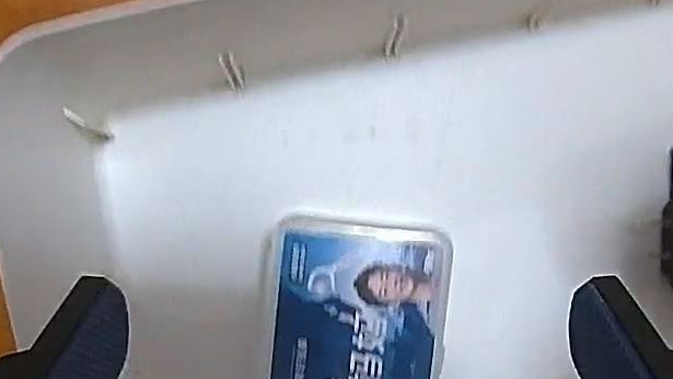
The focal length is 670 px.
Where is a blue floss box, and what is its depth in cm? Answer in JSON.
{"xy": [358, 352], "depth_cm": 20.3}
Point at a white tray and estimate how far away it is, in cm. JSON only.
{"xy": [35, 78], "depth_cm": 17.7}
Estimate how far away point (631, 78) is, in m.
0.255
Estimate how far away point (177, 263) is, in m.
0.236
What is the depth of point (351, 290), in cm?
20.6
